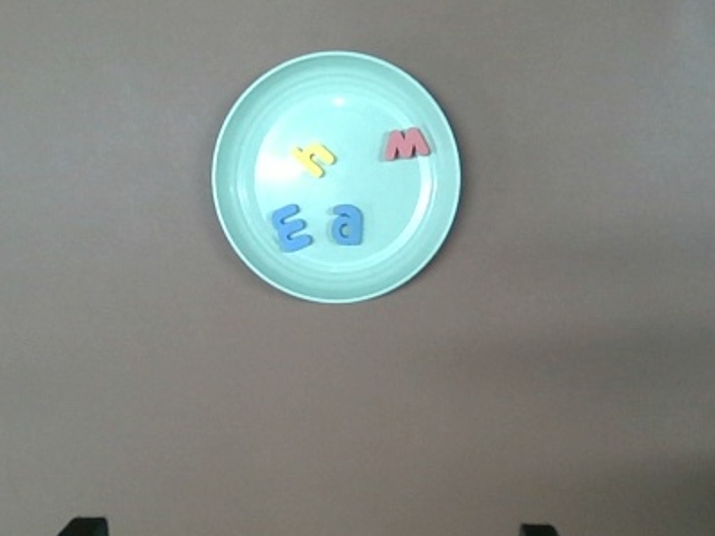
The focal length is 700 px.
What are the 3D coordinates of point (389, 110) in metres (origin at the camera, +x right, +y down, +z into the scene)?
(0.026, -0.128, 0.571)

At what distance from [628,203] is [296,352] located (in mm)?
306

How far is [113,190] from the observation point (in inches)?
23.32

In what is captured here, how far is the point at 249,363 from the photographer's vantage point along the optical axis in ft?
1.98

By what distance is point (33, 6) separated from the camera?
0.58 m

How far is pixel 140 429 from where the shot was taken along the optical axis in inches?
24.18

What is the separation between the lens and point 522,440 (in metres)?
0.60

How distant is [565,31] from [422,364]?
0.30 metres

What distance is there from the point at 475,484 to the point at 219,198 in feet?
1.09

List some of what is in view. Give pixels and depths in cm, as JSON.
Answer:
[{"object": "green plate", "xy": [371, 264], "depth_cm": 58.4}]

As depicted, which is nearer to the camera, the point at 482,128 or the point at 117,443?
the point at 482,128

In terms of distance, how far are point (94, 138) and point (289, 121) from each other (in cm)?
16.7

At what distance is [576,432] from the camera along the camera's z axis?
1.967 feet

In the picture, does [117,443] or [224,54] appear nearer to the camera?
[224,54]

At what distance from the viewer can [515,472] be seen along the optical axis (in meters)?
0.60

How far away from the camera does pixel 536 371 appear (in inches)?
23.44

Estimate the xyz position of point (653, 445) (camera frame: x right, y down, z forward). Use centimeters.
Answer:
(25.8, 15.5, 59.8)
